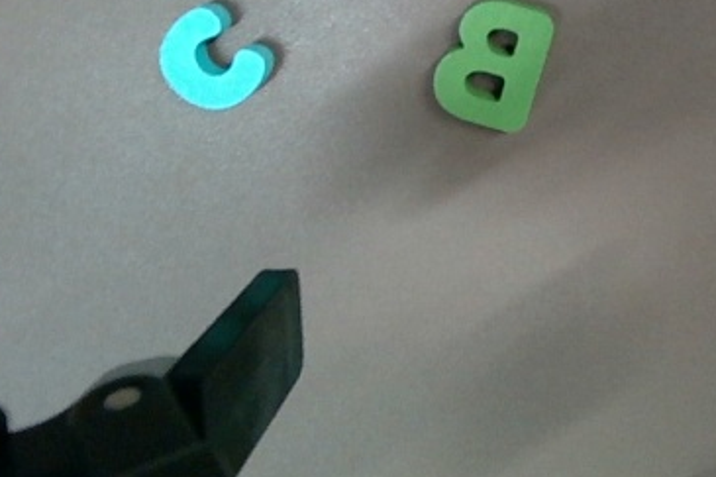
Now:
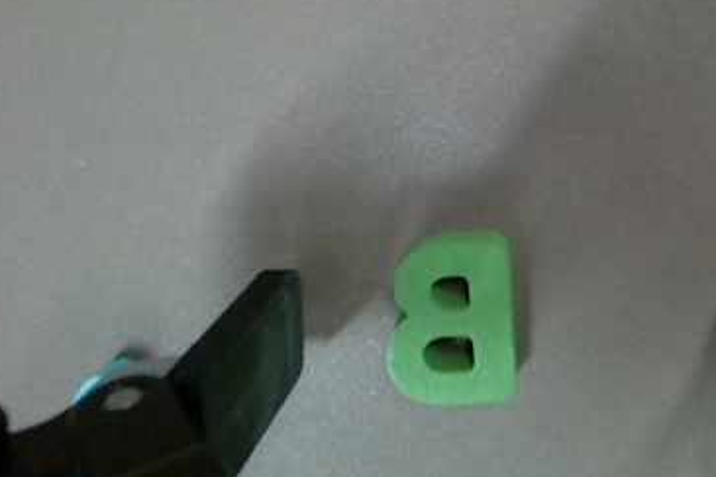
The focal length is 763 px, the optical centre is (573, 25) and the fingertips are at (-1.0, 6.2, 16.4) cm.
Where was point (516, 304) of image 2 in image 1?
[547, 67]
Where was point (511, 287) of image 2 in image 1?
[548, 53]
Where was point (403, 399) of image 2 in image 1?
[437, 106]
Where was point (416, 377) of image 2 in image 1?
[454, 93]
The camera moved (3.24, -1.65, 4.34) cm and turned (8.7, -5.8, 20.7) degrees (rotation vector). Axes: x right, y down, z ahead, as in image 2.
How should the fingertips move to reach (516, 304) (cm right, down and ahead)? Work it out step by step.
Same point in image 1: (547, 67)
Lens distortion: small
With the camera's turn undone = (547, 67) rotated by (-8.7, 5.8, -20.7) degrees = (661, 176)
Disparity in x = 661 - 516 = 145 px
Pixels from centre = 661 - 573 = 88 px
Depth = (focal length * move right - pixels from centre * move ahead) / disparity = (763 * 3.24 - 88 * 4.34) / 145 = (2472.12 - 381.92) / 145 = 2090.2 / 145 = 14.4 cm
Right of the camera = (x - centre x) * depth / focal length = (516 - 573) * 14.4 / 763 = -1.1 cm
Down from the camera = (y - centre y) * depth / focal length = (304 - 25) * 14.4 / 763 = 5.3 cm
From the fingertips = (right, down, depth) - fingertips = (-1.1, 5.3, 14.4) - (-1.0, 6.2, 16.4) = (-0.1, -0.9, -2.0) cm
Between the fingers? maybe
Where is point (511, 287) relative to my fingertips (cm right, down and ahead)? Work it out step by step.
Same point in image 1: (548, 53)
Lens distortion: small
With the camera's turn undone = (548, 53) rotated by (-8.7, 5.8, -20.7) degrees = (657, 162)
Disparity in x = 657 - 511 = 146 px
Pixels from centre = 657 - 573 = 84 px
Depth = (focal length * move right - pixels from centre * move ahead) / disparity = (763 * 3.24 - 84 * 4.34) / 146 = (2472.12 - 364.56) / 146 = 2107.56 / 146 = 14.4 cm
Right of the camera = (x - centre x) * depth / focal length = (511 - 573) * 14.4 / 763 = -1.2 cm
Down from the camera = (y - centre y) * depth / focal length = (287 - 25) * 14.4 / 763 = 4.9 cm
From the fingertips = (right, down, depth) - fingertips = (-1.2, 4.9, 14.4) - (-1.0, 6.2, 16.4) = (-0.2, -1.3, -2.0) cm
Between the fingers? maybe
